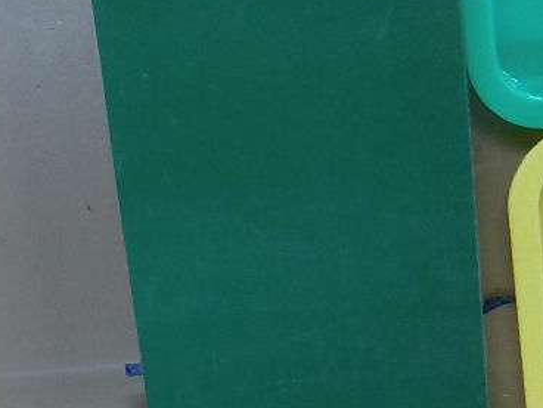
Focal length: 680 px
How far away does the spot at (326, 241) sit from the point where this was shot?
29.2 centimetres
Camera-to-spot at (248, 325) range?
29.3 centimetres
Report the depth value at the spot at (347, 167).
28.9 centimetres
